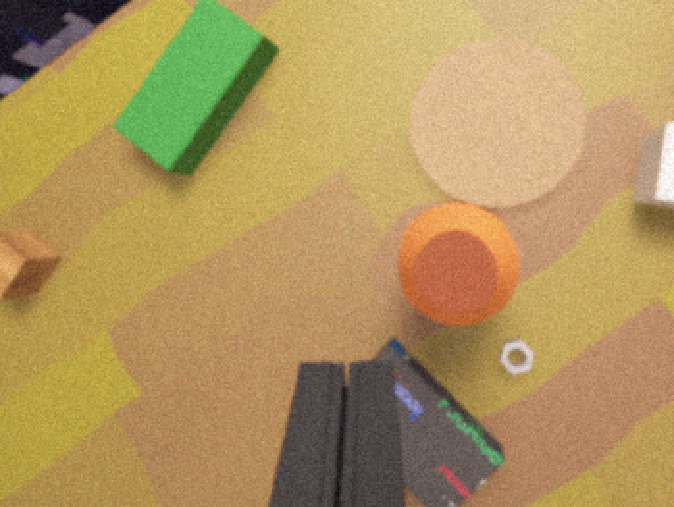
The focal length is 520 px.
Measured only along the gripper's pointing direction, how far away from the fingertips is the nut near (517, 365)? Measure in millimetres. Number only. 120
What's the left-right and up-down distance between where the gripper is pointing and the box near (438, 438)? Measure in millimetres. Number only. Positive means right and up. [40, -141]
For the TCP to reach the coaster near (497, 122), what translation is needed in the TCP frame? Measure in millimetres. Number only. Use signs: + is right and up and forward. [76, 1, 191]
How far is the block near (14, 263) from the end of the gripper fingers? Measure in millimetres. Number only. 286
Give me the fingertip distance to the bottle. Measure in millimetres. Number only. 75
